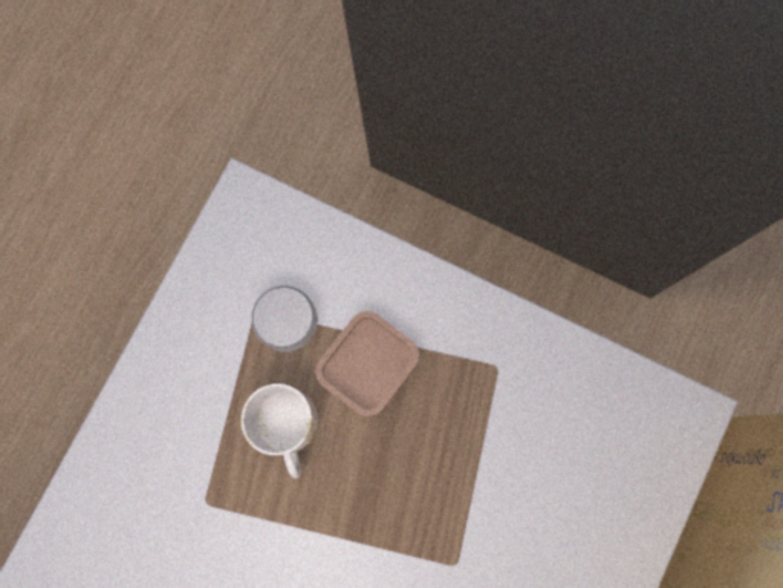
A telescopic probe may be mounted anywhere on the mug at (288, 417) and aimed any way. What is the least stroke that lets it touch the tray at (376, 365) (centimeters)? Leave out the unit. 2.4
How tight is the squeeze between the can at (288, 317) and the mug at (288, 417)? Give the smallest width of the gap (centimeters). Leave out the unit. 5.0
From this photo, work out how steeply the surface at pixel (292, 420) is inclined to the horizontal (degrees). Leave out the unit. 0
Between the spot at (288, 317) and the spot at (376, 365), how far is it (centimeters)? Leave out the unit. 13.3
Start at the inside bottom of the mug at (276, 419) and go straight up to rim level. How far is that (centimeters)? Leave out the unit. 7.8
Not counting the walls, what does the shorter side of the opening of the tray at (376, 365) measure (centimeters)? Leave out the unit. 8.8
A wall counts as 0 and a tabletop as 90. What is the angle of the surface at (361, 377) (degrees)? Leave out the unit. 90
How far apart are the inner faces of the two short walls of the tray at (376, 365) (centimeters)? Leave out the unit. 10.1
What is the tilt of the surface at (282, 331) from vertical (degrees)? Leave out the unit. 90
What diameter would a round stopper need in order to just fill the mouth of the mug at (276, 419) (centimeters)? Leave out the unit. 8.1
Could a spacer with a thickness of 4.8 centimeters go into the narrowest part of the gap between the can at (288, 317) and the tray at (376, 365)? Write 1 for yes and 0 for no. 0
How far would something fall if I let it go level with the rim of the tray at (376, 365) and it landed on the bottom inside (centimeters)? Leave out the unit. 1.8
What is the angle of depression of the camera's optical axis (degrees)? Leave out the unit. 79
